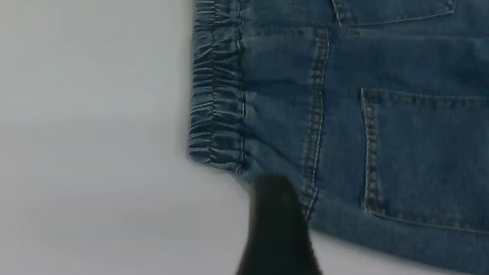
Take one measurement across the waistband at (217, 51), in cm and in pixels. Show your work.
Actual size ≈ 4.1 cm
Edge pixels: (192, 51), (241, 52)
Size in the image = √((241 − 192)² + (52 − 51)²) = 49 px
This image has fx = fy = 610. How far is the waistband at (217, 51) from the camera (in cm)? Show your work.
Distance from the camera = focal length × actual size / size in the image = 610 × 4.1 / 49 = 51.0 cm
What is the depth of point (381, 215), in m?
0.46
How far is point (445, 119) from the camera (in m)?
0.51
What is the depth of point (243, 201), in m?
0.46
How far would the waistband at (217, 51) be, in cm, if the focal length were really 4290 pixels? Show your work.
Distance from the camera = focal length × actual size / size in the image = 4290 × 4.1 / 49 = 359.0 cm
